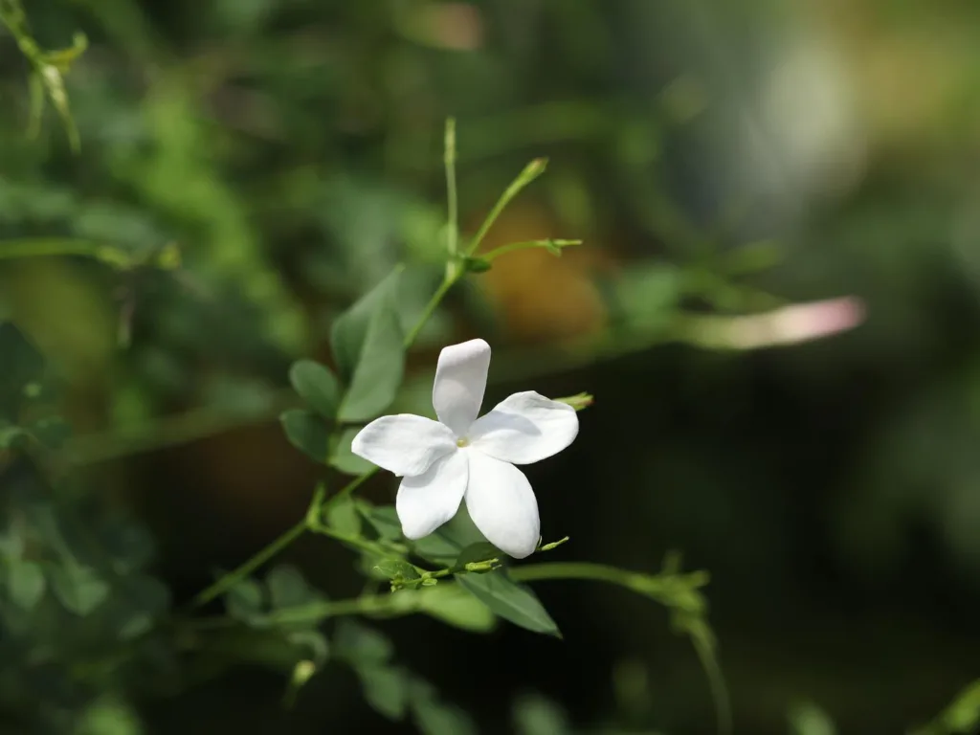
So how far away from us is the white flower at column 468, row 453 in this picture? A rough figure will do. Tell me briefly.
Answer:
I'd estimate 185 mm.
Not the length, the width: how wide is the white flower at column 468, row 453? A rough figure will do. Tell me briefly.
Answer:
It measures about 28 mm.
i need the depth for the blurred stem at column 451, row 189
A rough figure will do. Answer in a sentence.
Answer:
The blurred stem at column 451, row 189 sits about 206 mm away.
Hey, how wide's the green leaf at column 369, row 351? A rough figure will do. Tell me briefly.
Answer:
That'd be about 10 mm.
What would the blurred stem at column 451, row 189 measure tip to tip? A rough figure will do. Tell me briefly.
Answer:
Around 21 mm long.
